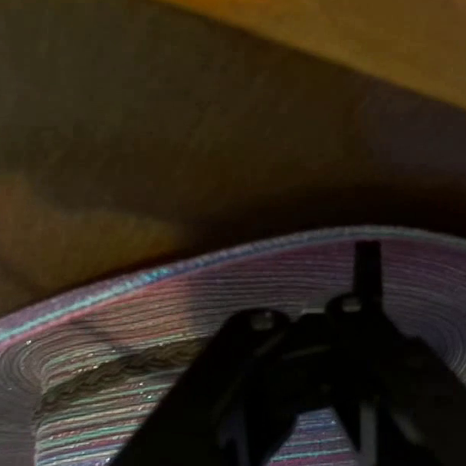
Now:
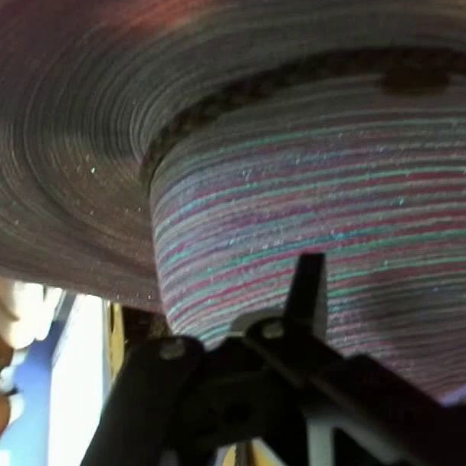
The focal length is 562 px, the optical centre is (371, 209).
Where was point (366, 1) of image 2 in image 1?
moved
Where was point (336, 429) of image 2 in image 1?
on the gripper
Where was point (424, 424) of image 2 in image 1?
on the gripper
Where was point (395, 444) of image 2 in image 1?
on the gripper
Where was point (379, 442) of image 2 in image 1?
on the gripper
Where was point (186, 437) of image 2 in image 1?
on the gripper
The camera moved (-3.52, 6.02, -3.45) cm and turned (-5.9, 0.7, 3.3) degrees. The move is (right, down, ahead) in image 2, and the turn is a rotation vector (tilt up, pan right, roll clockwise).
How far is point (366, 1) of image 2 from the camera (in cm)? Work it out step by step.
Same point in image 1: it moved, so can't triangulate
Depth by eye ≈ 15.2 cm
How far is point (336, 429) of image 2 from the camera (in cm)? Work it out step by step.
Same point in image 1: it moves with the camera, so can't triangulate
Depth by eye ≈ 9.4 cm
